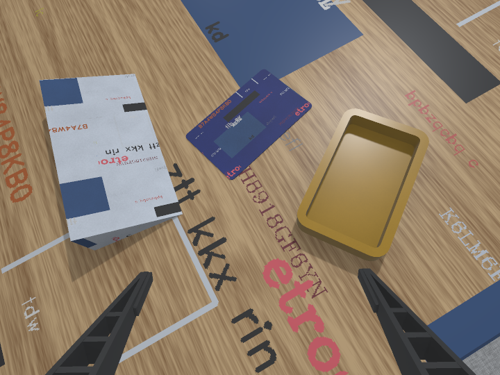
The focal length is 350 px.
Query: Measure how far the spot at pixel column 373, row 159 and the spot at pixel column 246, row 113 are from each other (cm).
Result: Roughly 9.9 cm
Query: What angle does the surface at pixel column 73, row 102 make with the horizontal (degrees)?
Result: Roughly 24°
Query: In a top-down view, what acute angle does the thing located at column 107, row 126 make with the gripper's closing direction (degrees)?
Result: Roughly 69°
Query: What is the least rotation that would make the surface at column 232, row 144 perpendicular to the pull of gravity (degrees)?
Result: Roughly 0°
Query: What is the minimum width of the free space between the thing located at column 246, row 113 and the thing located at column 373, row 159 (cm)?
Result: Roughly 2.6 cm
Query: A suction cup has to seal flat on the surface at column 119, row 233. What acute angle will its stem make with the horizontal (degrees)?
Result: Roughly 0°
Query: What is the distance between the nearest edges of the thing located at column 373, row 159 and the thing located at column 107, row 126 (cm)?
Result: Roughly 7.9 cm
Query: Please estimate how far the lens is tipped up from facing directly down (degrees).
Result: Roughly 22°
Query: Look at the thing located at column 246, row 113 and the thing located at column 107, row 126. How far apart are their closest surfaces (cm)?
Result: Roughly 2.1 cm
